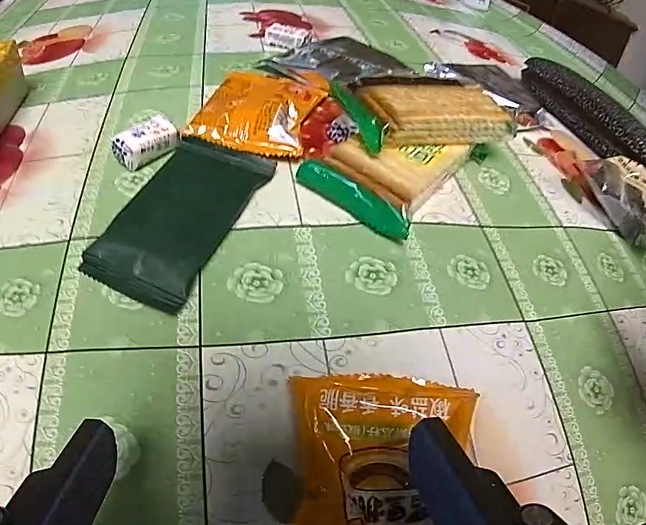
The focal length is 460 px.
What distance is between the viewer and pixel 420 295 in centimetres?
18.9

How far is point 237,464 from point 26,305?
0.108 m

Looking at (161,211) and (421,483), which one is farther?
(161,211)

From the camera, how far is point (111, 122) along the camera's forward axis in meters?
0.242

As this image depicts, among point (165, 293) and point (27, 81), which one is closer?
point (165, 293)

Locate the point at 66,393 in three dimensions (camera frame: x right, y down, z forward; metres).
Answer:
(-0.089, 0.045, 0.137)

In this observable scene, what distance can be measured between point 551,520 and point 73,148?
0.877 ft

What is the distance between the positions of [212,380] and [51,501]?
0.282 ft

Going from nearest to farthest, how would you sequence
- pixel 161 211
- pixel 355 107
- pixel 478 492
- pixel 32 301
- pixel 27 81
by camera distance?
pixel 478 492
pixel 32 301
pixel 161 211
pixel 355 107
pixel 27 81

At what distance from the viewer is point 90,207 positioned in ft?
0.642

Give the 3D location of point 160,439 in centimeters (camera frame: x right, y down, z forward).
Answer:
(-5.2, 5.7, 13.3)

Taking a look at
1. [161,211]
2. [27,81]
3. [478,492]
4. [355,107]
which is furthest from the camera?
[27,81]

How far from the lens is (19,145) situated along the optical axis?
0.731 ft

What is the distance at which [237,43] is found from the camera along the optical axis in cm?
33.3

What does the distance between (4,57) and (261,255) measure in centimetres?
21.4

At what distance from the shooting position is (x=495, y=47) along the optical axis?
0.434m

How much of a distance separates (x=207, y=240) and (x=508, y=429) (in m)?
0.142

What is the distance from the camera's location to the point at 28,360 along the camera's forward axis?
141mm

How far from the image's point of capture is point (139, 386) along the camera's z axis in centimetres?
14.4

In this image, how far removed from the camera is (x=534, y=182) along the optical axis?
26.4cm

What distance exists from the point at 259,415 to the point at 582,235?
21.2cm

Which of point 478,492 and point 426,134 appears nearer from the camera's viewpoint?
point 478,492

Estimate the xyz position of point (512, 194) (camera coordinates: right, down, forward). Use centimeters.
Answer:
(11.2, -4.1, 25.1)
